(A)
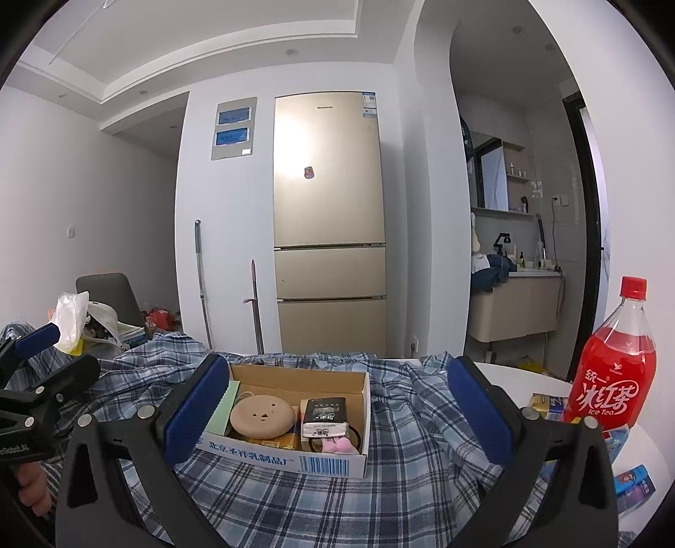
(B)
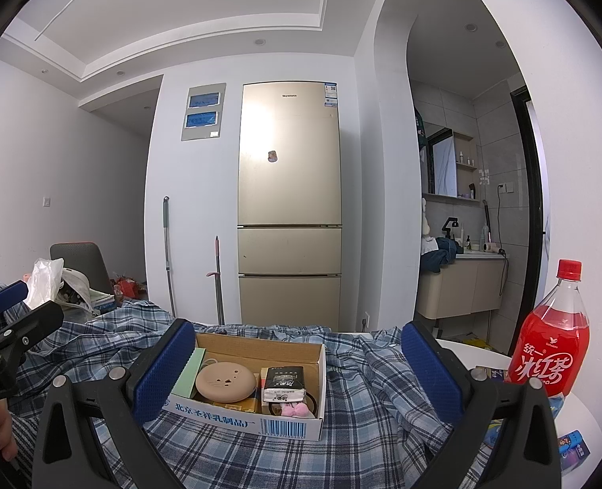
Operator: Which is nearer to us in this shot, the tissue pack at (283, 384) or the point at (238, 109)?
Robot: tissue pack at (283, 384)
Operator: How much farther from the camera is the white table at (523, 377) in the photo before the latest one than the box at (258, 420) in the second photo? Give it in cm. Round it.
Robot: 16
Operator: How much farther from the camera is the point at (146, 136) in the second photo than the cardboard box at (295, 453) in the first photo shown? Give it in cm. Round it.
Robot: 276
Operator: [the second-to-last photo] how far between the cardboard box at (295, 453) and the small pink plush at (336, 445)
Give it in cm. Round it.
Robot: 4
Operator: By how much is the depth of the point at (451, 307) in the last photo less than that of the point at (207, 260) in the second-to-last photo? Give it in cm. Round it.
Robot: 37
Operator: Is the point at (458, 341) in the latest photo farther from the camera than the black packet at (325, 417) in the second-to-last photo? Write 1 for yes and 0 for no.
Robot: 1
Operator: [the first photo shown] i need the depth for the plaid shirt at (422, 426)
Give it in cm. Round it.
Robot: 28
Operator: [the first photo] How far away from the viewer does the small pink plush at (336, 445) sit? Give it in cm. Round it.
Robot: 23
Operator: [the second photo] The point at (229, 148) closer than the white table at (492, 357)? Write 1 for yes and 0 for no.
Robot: 0
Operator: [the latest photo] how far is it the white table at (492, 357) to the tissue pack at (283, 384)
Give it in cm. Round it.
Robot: 41
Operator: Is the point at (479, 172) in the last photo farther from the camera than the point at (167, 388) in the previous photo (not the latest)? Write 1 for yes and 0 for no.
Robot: 1
